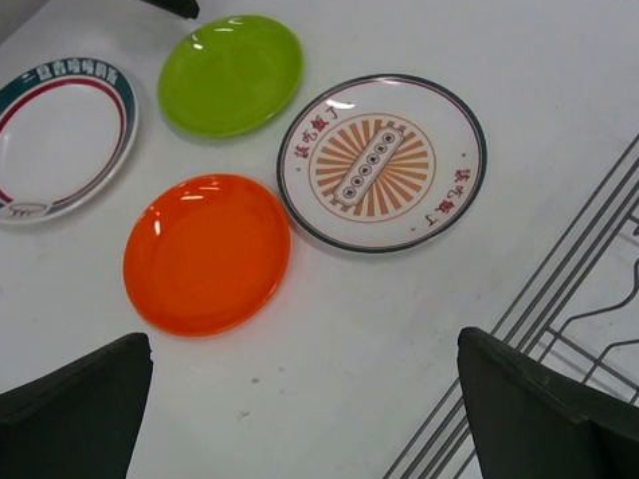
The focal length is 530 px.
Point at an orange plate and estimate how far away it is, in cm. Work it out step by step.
Position in the image: (207, 250)
Opposite edges: (144, 317), (268, 193)
Size in pixels = sqrt((268 - 144)^2 + (317 - 193)^2) = 175 px
Physical size: about 15.0 cm
Distance = focal length * physical size / size in pixels = 530 * 15.0 / 175 = 45.4 cm
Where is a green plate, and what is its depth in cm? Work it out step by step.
Position in the image: (234, 71)
Opposite edges: (158, 100), (301, 52)
Size in pixels = sqrt((301 - 158)^2 + (100 - 52)^2) = 151 px
Physical size: about 15.1 cm
Distance = focal length * physical size / size in pixels = 530 * 15.1 / 151 = 53.0 cm
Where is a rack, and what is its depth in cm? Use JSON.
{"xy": [634, 306], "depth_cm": 38.7}
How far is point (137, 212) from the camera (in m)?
0.501
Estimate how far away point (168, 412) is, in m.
0.423
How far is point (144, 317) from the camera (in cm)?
44.3
